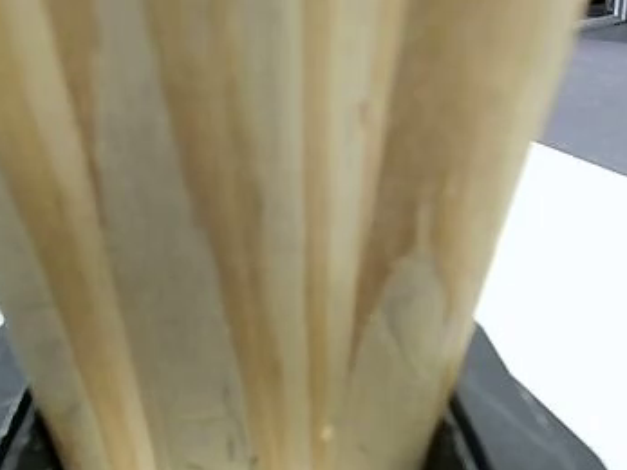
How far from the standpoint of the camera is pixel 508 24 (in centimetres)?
4.2

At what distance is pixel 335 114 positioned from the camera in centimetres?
4.3

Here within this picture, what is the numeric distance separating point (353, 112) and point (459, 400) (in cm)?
3.5

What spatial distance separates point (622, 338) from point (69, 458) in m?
0.375

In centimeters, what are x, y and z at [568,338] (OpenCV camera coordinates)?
(15.9, 6.6, 36.7)

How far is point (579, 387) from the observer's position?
12.89 inches

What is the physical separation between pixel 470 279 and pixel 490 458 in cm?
1.9

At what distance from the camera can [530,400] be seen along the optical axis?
0.209 feet

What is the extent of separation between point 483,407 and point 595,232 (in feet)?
1.539

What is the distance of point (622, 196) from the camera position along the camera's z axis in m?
0.531

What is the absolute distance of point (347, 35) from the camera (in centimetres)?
4.0

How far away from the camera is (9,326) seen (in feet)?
0.164

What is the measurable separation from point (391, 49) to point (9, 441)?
52mm

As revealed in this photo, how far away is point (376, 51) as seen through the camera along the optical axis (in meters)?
0.041

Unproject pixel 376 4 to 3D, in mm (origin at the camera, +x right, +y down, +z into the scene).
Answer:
(4, -16, 40)

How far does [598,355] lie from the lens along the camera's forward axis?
0.351 meters

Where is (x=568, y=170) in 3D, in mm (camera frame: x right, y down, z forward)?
(254, -63, 596)

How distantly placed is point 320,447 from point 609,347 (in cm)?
34.8
